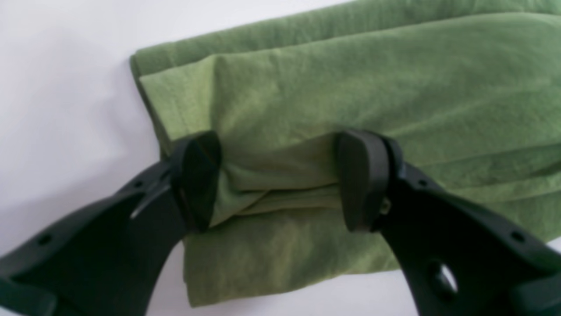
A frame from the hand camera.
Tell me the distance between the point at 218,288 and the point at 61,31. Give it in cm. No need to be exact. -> 15
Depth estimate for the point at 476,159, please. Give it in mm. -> 111
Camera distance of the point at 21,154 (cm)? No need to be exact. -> 12
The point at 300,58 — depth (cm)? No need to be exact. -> 11
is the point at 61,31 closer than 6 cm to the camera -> No.
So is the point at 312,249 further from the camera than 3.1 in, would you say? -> Yes.
